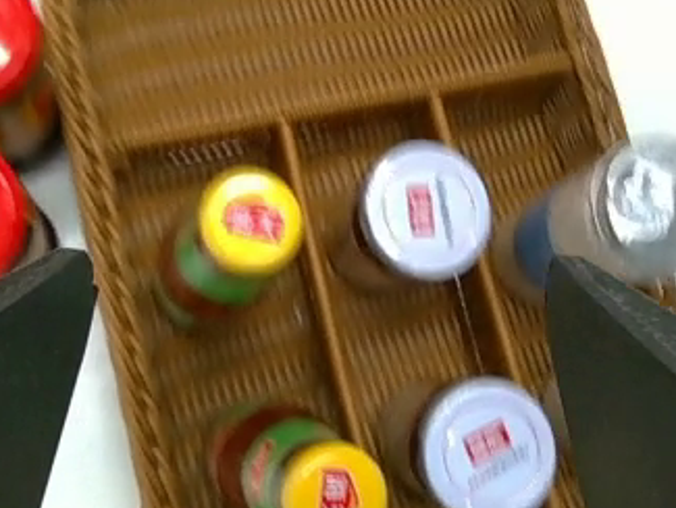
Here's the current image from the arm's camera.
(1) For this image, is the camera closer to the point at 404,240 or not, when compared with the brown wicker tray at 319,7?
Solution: yes
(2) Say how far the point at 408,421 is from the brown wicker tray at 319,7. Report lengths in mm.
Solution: ~248mm
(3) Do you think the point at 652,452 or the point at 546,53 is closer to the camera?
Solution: the point at 652,452
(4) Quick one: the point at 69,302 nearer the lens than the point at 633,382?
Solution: no
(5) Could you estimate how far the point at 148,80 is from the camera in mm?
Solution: ~457mm
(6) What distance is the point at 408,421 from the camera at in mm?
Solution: ~403mm
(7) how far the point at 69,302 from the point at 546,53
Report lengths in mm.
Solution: ~405mm
